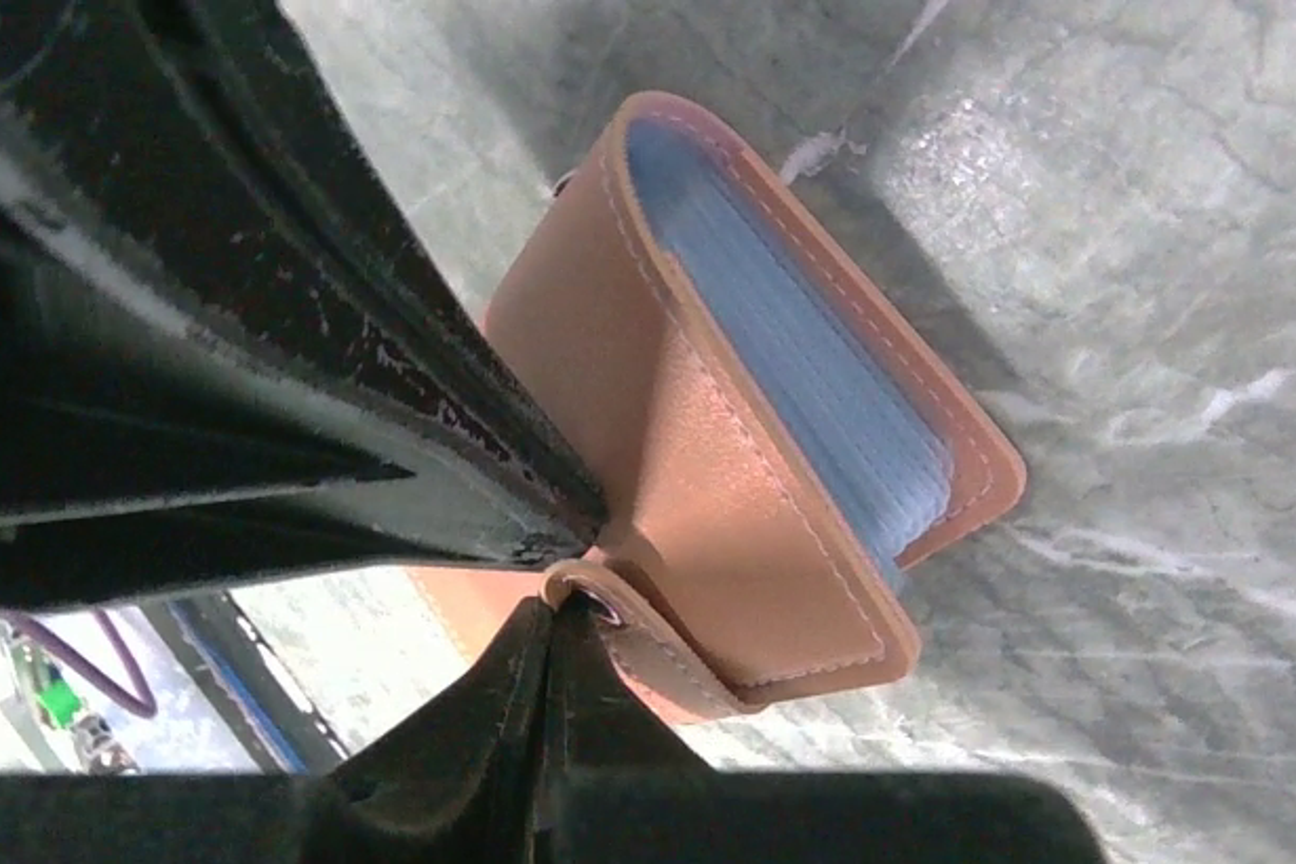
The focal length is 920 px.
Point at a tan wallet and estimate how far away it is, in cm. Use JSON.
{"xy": [734, 574], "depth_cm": 12.1}
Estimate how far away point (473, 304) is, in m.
0.177
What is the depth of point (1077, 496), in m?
0.115
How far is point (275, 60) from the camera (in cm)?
8.4
